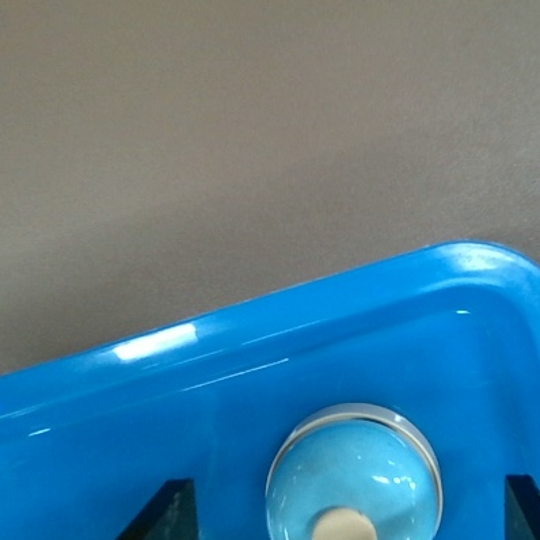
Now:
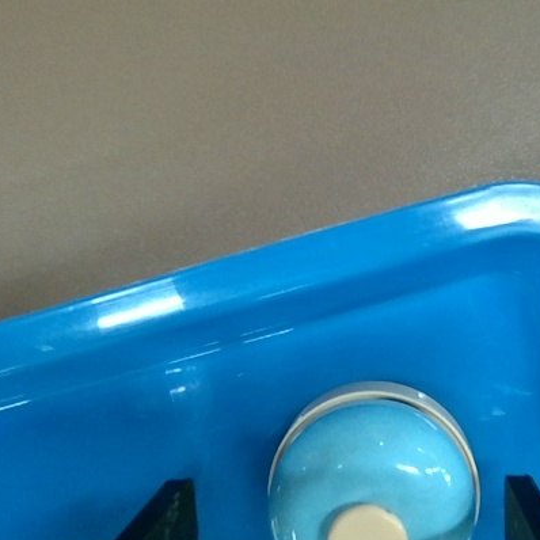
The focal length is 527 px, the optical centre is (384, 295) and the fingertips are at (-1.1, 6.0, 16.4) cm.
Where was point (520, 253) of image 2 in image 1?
[470, 296]
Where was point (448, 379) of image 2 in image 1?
[416, 399]
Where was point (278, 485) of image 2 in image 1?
[273, 491]
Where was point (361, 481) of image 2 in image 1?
[340, 488]
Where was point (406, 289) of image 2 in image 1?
[379, 324]
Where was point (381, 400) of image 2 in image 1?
[358, 421]
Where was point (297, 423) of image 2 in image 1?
[290, 439]
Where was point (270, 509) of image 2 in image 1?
[267, 510]
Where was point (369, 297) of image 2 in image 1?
[349, 332]
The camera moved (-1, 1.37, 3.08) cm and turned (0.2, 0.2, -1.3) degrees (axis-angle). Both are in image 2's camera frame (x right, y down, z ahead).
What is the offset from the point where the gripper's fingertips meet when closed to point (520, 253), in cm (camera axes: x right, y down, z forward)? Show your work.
In image 1: (470, 296)
Lens distortion: small
Corrected for the turn = (470, 296) rotated by (-0.2, -0.2, 1.3) degrees = (468, 300)
Parallax in x = 468 - 520 = -52 px
Pixels from centre = 468 - 384 = 84 px
Depth = (focal length × move right - pixels from centre × move ahead) / parallax = (527 × (-1) - 84 × 3.08) / (-52) = (-527 - 258.72) / (-52) = -785.72 / (-52) = 15.1 cm
Right of the camera = (x - centre x) × depth / focal length = (520 - 384) × 15.1 / 527 = 3.9 cm
Down from the camera = (y - centre y) × depth / focal length = (253 - 295) × 15.1 / 527 = -1.2 cm
From the fingertips = (right, down, depth) - fingertips = (3.9, -1.2, 15.1) - (-1.1, 6.0, 16.4) = (5.0, -7.2, -1.3) cm
Would closing now pinch that exact spot? no
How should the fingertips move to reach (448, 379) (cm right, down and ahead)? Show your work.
In image 1: (416, 399)
Lens distortion: small
Corrected for the turn = (416, 399) rotated by (-0.2, -0.2, 1.3) degrees = (412, 402)
Parallax in x = 412 - 448 = -36 px
Pixels from centre = 412 - 384 = 28 px
Depth = (focal length × move right - pixels from centre × move ahead) / parallax = (527 × (-1) - 28 × 3.08) / (-36) = (-527 - 86.24) / (-36) = -613.24 / (-36) = 17.0 cm
Right of the camera = (x - centre x) × depth / focal length = (448 - 384) × 17.0 / 527 = 2.1 cm
Down from the camera = (y - centre y) × depth / focal length = (379 - 295) × 17.0 / 527 = 2.7 cm
From the fingertips = (right, down, depth) - fingertips = (2.1, 2.7, 17.0) - (-1.1, 6.0, 16.4) = (3.2, -3.3, 0.6) cm
Would closing now pinch that exact spot? no
